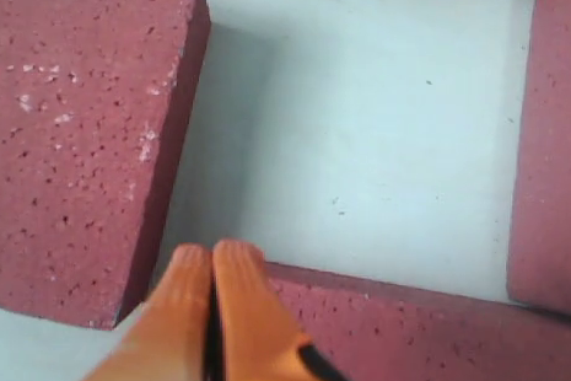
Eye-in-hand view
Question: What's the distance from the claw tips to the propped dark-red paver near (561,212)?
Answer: About 13.0 centimetres.

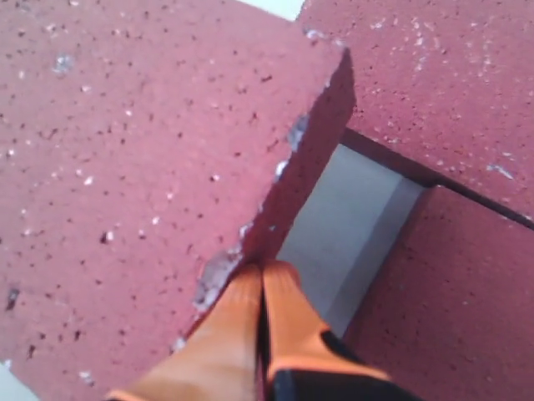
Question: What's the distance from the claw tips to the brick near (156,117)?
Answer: About 5.9 centimetres.

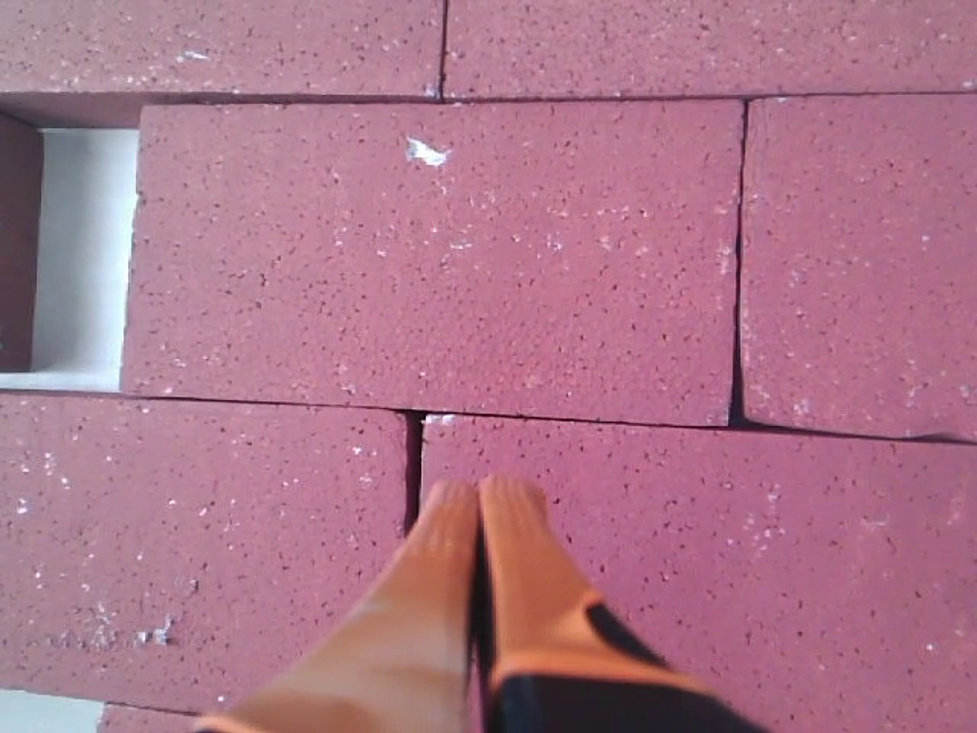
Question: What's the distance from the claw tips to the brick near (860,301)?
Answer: About 19.5 centimetres.

